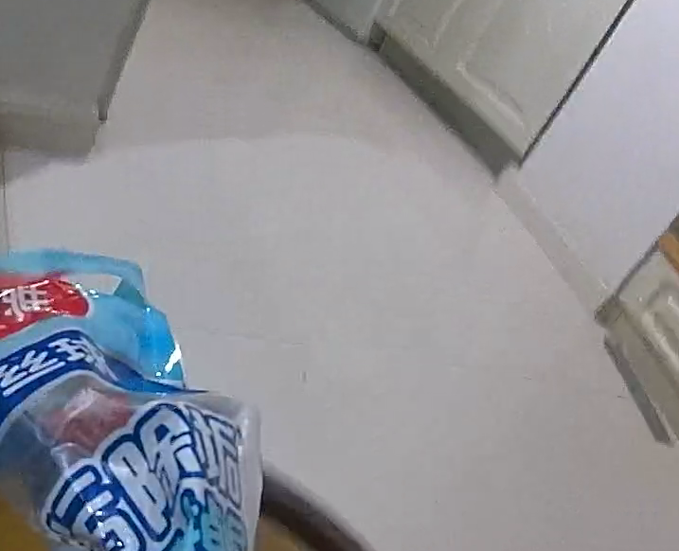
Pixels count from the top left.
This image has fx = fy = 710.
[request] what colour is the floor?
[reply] The floor is a pale off-white.
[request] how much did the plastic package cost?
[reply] Can't tell from the photo.
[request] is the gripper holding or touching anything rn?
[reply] It looks like it's holding a plastic package with printed lettering at the lower left, though the fingers aren't clearly visible.
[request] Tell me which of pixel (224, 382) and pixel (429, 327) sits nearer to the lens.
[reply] Pixel (224, 382).
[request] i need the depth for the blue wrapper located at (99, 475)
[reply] 4.4 inches.
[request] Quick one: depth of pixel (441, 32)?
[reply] 80.4 inches.
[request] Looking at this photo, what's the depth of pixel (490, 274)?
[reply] 51.0 inches.
